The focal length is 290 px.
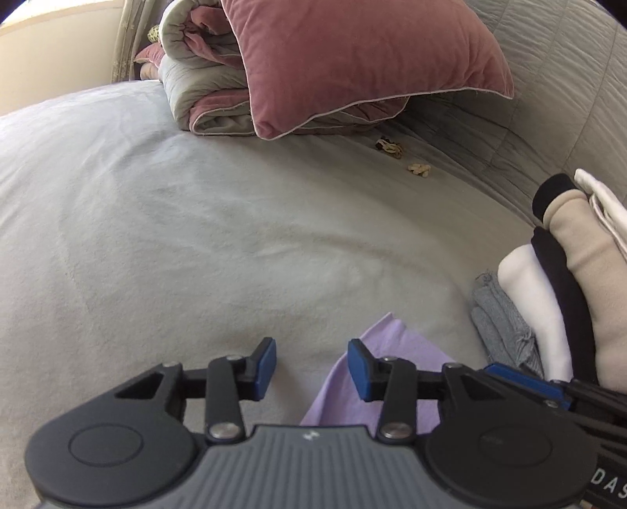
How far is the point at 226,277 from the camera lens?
197 mm

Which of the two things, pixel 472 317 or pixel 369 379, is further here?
pixel 472 317

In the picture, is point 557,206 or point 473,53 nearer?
point 557,206

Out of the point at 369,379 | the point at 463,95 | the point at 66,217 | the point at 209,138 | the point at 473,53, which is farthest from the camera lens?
the point at 463,95

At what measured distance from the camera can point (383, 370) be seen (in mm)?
102

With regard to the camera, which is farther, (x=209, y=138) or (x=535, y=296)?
(x=209, y=138)

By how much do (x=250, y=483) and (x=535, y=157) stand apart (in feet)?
2.050

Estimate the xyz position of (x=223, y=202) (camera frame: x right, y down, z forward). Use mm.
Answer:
(-83, -69, 262)

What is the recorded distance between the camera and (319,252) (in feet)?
0.792

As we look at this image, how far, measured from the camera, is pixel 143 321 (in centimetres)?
15.4

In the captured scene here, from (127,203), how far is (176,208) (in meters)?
0.051

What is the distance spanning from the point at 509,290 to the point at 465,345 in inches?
2.49

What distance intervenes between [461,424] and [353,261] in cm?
19.3

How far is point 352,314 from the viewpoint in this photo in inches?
7.90

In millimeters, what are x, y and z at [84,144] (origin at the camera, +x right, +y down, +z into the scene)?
(-331, -193, 301)

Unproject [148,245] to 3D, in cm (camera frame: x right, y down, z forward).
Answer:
(-12.4, -2.3, 19.9)

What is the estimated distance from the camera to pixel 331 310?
0.652 feet

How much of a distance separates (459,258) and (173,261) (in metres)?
0.282

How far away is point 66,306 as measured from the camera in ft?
0.461

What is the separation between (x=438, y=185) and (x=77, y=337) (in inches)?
20.26

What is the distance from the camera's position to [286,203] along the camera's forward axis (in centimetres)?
28.7

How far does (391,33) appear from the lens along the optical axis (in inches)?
9.12

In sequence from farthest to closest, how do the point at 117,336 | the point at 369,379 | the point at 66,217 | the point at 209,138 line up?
the point at 209,138
the point at 66,217
the point at 117,336
the point at 369,379
